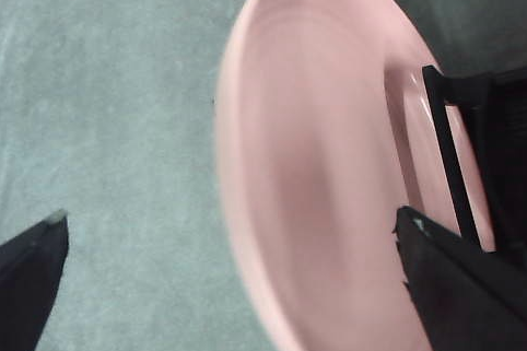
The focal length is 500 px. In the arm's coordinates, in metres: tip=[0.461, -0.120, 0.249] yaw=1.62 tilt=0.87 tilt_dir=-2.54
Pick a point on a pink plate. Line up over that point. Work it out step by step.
Pink plate: at (334, 194)
Going straight down, the gripper lands at: (387, 252)
Gap right in the image ≈ -0.015 m
Gap up in the image ≈ 0.025 m
Image right, in the arm's axes = (cos(yaw), sin(yaw)) = (cos(1.62), sin(1.62)) = (-0.049, 0.999)
Image up, in the arm's axes = (-sin(yaw), cos(yaw)) = (-0.999, -0.049)
Move = gap right × image right + gap up × image up = -0.015 × (-0.049, 0.999) + 0.025 × (-0.999, -0.049) = (-0.024, -0.016) m
Goal = tip + move = (0.461, -0.120) + (-0.024, -0.016) = (0.437, -0.136) m
Length of the move = √((-0.024)² + (-0.016)²) = 0.029 m
Already lined up (within 0.02 m)? 0.029 ≥ 0.02, so no
